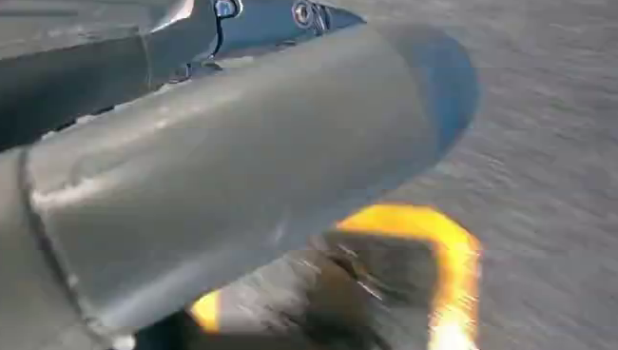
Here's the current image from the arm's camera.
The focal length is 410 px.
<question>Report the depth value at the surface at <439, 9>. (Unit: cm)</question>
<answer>66.7</answer>
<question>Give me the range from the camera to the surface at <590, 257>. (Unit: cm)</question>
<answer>61.9</answer>
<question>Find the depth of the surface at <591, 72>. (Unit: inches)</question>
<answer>23.9</answer>
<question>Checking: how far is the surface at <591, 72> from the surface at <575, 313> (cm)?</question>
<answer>35.8</answer>
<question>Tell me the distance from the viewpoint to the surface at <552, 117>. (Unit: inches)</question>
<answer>24.7</answer>
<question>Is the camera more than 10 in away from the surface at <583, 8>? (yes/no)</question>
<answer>Yes</answer>
